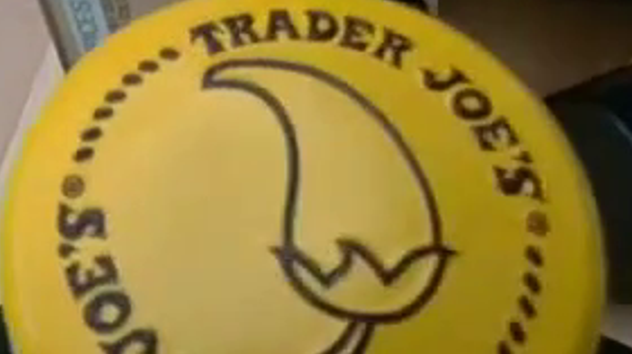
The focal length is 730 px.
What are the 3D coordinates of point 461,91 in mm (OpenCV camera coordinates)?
(12, -7, 66)

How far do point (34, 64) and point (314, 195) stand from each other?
0.151m

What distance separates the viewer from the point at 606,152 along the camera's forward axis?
0.497 ft

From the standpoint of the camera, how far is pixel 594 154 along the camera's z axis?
15.4 cm

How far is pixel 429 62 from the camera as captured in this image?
0.067 meters

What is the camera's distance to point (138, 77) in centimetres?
6.2

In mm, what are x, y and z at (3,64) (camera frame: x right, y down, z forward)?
(-84, -31, 185)

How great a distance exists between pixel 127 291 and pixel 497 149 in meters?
0.033

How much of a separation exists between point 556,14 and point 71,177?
0.177 metres

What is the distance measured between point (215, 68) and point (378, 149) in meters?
0.015

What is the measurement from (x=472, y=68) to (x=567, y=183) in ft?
0.041

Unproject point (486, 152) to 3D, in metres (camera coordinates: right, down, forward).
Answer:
(0.014, -0.002, 0.064)

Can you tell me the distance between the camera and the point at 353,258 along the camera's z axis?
0.188 feet

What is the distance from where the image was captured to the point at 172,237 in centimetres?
5.6

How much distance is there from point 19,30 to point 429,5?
0.108 meters

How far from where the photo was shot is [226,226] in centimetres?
5.6

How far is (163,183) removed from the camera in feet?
0.188

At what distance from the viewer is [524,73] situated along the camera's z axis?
0.200m
